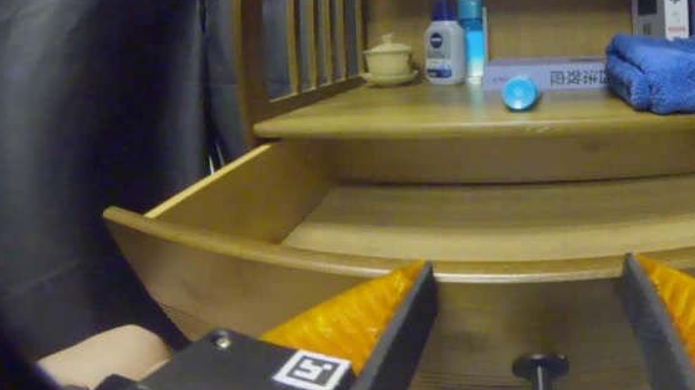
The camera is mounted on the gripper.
(1) Given the countertop at x=347, y=117 and the saucer at x=391, y=80, return the one farther from the camera.
Solution: saucer
(2) What's the z-distance of pixel x=331, y=4 from the camera? [millimetres] Leave out the unit.
Solution: 521
(3) Is the flat-lying book at x=552, y=76 nearer the camera than pixel x=430, y=31 is? True or false?
Solution: true
(4) For the log: distance between the countertop at x=347, y=117 and the flat-lying book at x=552, y=76? [millimetres] Leave out the unit.
Solution: 259
(5) Pick the nearer of pixel x=216, y=287 and pixel x=303, y=364.
Solution: pixel x=303, y=364
(6) Camera-wise, pixel x=391, y=316 or pixel x=451, y=257, which is closer?
Solution: pixel x=391, y=316
(7) Is the camera more than 300 millimeters away from pixel x=398, y=220? True or false?
Solution: true
